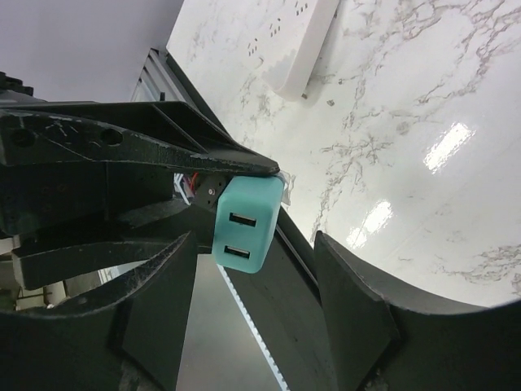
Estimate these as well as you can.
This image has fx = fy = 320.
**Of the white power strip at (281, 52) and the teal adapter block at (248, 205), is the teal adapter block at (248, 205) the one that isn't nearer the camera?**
no

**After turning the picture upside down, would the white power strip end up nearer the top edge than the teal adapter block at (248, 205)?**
no

